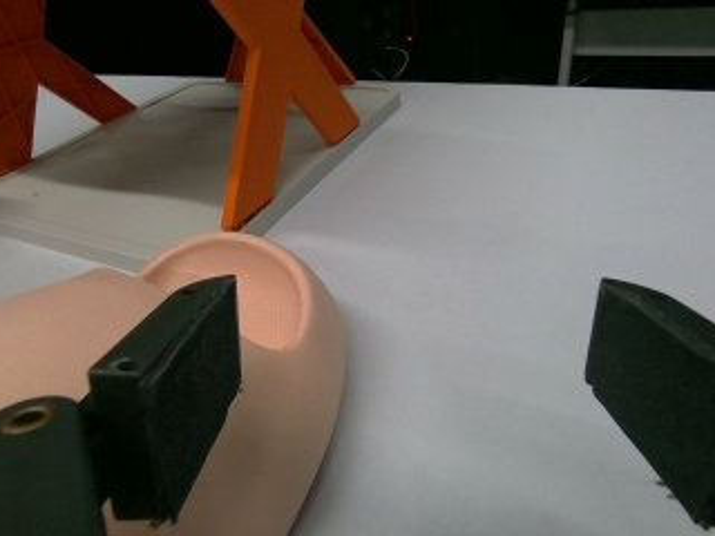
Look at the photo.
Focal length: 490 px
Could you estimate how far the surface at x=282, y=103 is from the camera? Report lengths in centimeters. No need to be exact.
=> Its depth is about 26 centimetres.
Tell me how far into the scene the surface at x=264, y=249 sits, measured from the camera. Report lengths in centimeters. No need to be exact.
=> Its depth is about 19 centimetres.
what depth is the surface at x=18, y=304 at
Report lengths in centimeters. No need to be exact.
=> I'd say 13 centimetres.
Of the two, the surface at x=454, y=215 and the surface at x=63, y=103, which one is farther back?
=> The more distant is the surface at x=63, y=103.
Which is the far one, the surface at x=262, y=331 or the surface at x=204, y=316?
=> The surface at x=262, y=331.
